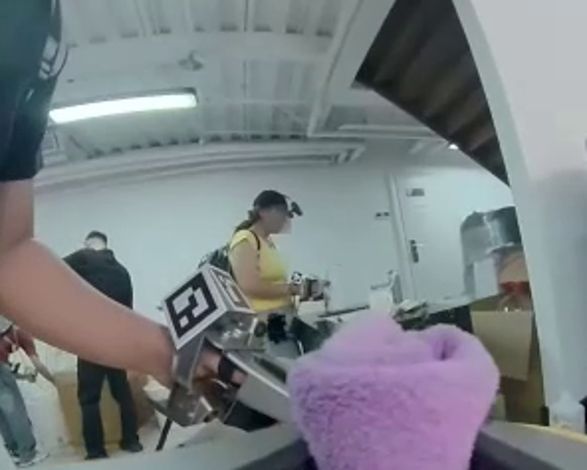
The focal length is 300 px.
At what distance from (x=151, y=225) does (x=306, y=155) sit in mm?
1919

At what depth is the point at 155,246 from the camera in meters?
3.458

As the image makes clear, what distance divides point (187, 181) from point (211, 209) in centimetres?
44.4

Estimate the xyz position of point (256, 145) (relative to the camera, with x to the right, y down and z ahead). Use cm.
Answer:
(-41.3, -94.9, 331.6)

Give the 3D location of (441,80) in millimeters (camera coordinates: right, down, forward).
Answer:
(1106, -1296, 2107)

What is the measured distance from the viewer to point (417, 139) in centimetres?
356.9

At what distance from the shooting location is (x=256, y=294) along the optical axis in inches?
64.65

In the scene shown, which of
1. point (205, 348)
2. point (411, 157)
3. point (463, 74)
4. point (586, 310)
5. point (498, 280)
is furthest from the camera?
point (411, 157)

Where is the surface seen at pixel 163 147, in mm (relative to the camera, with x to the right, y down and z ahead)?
(-1525, -995, 3565)

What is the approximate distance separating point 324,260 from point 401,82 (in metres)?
2.080

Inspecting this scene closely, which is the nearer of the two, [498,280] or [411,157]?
[498,280]

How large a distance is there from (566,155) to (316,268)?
113.48 inches

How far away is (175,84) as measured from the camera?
2.611m

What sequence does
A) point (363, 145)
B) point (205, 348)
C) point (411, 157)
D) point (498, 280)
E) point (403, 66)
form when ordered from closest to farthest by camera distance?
point (205, 348) < point (498, 280) < point (403, 66) < point (363, 145) < point (411, 157)

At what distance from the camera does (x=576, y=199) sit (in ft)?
2.575

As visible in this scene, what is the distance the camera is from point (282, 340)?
1.456 m

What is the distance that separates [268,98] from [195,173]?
4.232ft

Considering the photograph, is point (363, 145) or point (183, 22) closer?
point (183, 22)

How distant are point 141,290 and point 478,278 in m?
3.326

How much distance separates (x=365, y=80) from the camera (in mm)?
2423

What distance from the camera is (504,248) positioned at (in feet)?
4.597

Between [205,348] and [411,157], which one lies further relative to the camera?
[411,157]

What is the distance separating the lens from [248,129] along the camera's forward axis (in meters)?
3.552
